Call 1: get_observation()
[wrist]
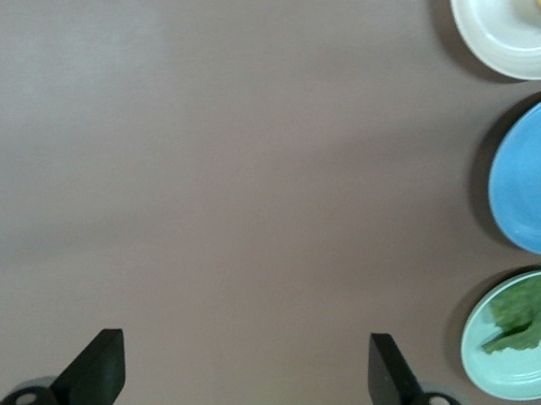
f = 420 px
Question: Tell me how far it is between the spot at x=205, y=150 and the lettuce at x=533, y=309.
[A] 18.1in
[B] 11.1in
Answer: [A]

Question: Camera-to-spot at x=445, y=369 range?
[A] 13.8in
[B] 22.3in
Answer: [B]

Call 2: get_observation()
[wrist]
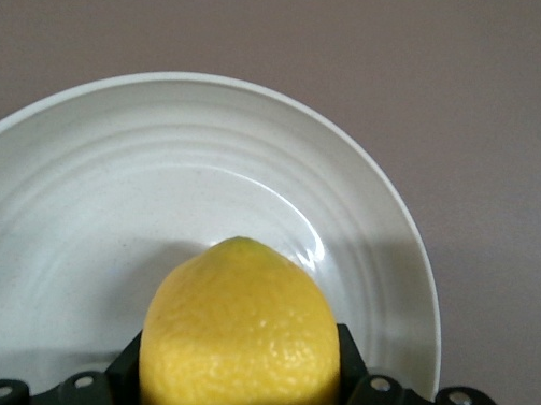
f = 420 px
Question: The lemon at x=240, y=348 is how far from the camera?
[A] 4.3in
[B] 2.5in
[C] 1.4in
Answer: [A]

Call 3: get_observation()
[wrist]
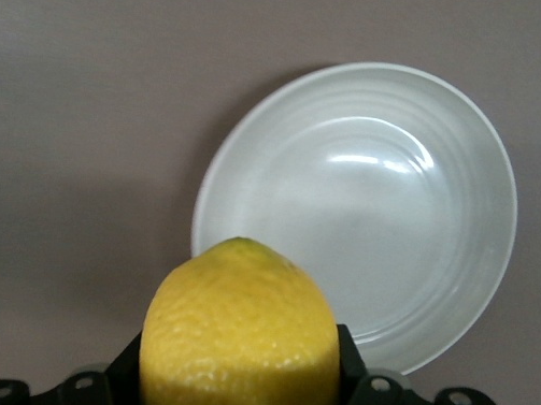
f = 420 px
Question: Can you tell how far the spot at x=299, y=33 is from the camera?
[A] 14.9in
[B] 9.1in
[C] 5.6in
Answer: [B]

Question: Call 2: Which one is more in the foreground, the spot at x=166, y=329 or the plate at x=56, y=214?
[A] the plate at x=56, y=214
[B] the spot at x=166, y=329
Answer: [B]

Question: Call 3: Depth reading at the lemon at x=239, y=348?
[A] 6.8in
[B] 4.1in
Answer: [B]

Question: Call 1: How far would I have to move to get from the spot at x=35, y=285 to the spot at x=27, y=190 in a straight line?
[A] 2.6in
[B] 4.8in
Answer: [B]

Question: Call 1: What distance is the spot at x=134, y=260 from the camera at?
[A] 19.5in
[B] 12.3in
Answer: [A]

